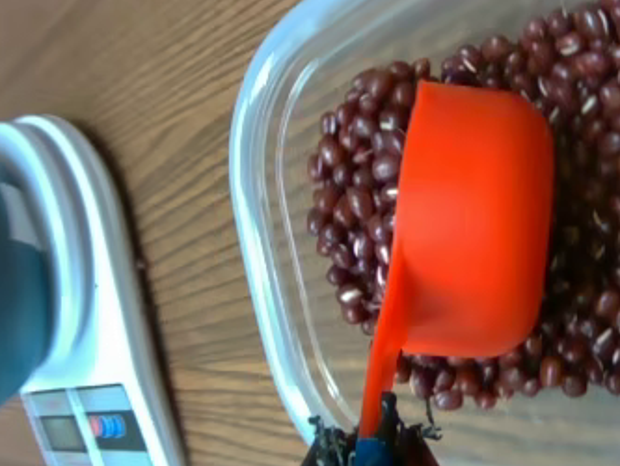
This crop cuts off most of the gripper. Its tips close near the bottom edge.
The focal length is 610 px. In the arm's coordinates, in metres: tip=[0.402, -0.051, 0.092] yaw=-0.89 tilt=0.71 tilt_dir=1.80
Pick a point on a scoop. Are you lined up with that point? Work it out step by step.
Scoop: pixel (460, 306)
Where the gripper would land if lowered straight down: (559, 352)
Gap right in the image ≈ -0.005 m
Gap up in the image ≈ 0.018 m
Image right, in the arm's axes = (cos(yaw), sin(yaw)) = (cos(-0.89), sin(-0.89)) = (0.629, -0.777)
Image up, in the arm's axes = (-sin(yaw), cos(yaw)) = (0.777, 0.629)
Move = gap right × image right + gap up × image up = -0.005 × (0.629, -0.777) + 0.018 × (0.777, 0.629) = (0.011, 0.015) m
Target = tip + move = (0.402, -0.051) + (0.011, 0.015) = (0.413, -0.036) m
Distance to move = √(0.011² + 0.015²) = 0.019 m
Lined up (within 0.02 m)? 0.019 < 0.02, so yes
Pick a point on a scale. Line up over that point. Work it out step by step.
Scale: pixel (92, 392)
Where the gripper would land if lowered straight down: (559, 352)
Gap right in the image ≈ -0.273 m
Gap up in the image ≈ -0.085 m
Image right, in the arm's axes = (cos(yaw), sin(yaw)) = (cos(-0.89), sin(-0.89)) = (0.629, -0.777)
Image up, in the arm's axes = (-sin(yaw), cos(yaw)) = (0.777, 0.629)
Move = gap right × image right + gap up × image up = -0.273 × (0.629, -0.777) + (-0.085) × (0.777, 0.629) = (-0.238, 0.159) m
Target = tip + move = (0.402, -0.051) + (-0.238, 0.159) = (0.164, 0.108) m
Distance to move = √((-0.238)² + 0.159²) = 0.286 m
Lined up to begin with (within 0.02 m)? 0.286 ≥ 0.02, so no
